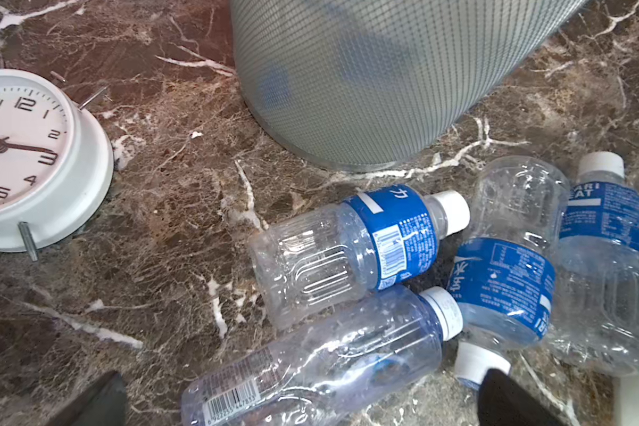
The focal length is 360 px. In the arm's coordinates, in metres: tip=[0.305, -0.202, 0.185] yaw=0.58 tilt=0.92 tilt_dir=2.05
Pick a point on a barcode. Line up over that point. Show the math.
Barcode: at (232, 401)
Spot straight below the gripper: (265, 378)
Gap right in the image ≈ -0.018 m
Gap up in the image ≈ -0.010 m
Image right, in the arm's axes = (cos(yaw), sin(yaw)) = (cos(0.58), sin(0.58)) = (0.836, 0.548)
Image up, in the arm's axes = (-sin(yaw), cos(yaw)) = (-0.548, 0.836)
Move = gap right · image right + gap up · image up = -0.018 · (0.836, 0.548) + (-0.010) · (-0.548, 0.836) = (-0.010, -0.018) m
Goal = tip + move = (0.305, -0.202) + (-0.010, -0.018) = (0.295, -0.220) m
Distance to move = √((-0.010)² + (-0.018)²) = 0.021 m
Lined up to begin with (within 0.02 m)? 0.021 ≥ 0.02, so no
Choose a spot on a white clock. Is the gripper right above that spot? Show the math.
White clock: at (1, 158)
Spot straight below the gripper: (265, 378)
Gap right in the image ≈ -0.177 m
Gap up in the image ≈ 0.121 m
Image right, in the arm's axes = (cos(yaw), sin(yaw)) = (cos(0.58), sin(0.58)) = (0.836, 0.548)
Image up, in the arm's axes = (-sin(yaw), cos(yaw)) = (-0.548, 0.836)
Move = gap right · image right + gap up · image up = -0.177 · (0.836, 0.548) + 0.121 · (-0.548, 0.836) = (-0.214, 0.004) m
Goal = tip + move = (0.305, -0.202) + (-0.214, 0.004) = (0.091, -0.198) m
Distance to move = √((-0.214)² + 0.004²) = 0.214 m
Lined up (within 0.02 m)? 0.214 ≥ 0.02, so no
